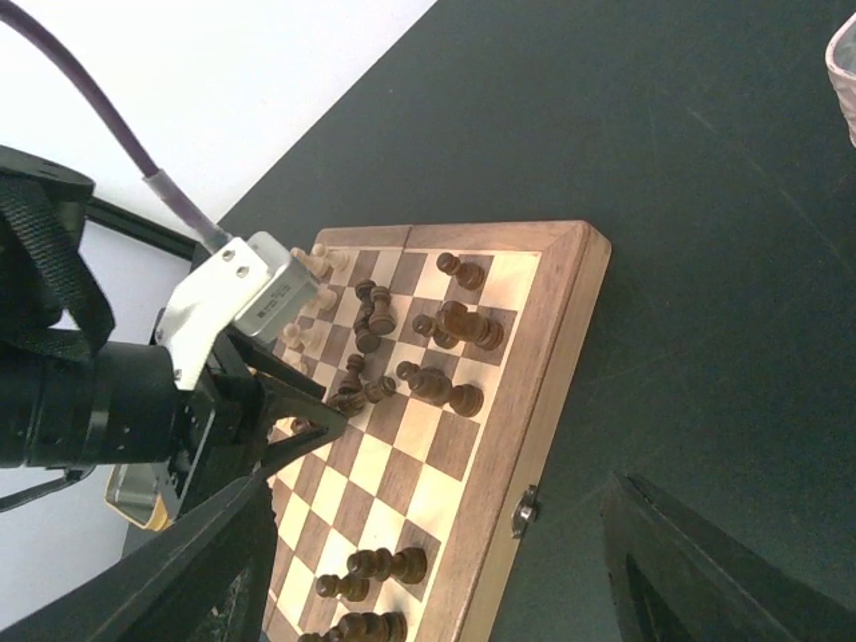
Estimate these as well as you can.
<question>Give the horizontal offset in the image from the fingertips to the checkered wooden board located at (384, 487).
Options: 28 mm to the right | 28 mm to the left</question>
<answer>28 mm to the left</answer>
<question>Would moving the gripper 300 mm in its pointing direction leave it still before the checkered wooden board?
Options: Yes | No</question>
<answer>No</answer>
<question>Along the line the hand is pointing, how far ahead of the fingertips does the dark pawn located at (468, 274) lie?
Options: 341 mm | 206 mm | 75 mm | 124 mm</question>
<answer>206 mm</answer>
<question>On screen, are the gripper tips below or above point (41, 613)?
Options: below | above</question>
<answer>above</answer>
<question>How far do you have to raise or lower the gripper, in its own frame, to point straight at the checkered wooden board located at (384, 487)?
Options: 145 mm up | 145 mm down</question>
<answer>145 mm down</answer>
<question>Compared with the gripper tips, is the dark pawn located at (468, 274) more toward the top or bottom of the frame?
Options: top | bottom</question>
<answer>top</answer>
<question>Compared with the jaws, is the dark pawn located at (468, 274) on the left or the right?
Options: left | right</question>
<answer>right</answer>
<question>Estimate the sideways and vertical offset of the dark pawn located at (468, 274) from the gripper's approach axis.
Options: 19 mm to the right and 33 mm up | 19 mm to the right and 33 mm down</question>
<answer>19 mm to the right and 33 mm down</answer>
